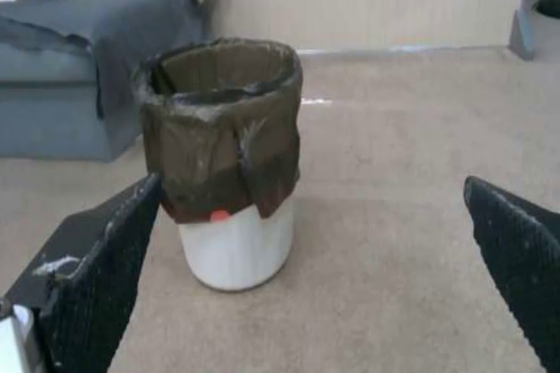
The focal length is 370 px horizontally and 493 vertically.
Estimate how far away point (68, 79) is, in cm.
84.0
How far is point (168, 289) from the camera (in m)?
0.592
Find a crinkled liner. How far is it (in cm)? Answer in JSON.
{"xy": [222, 99], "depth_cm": 44.7}
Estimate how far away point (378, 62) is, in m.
1.340
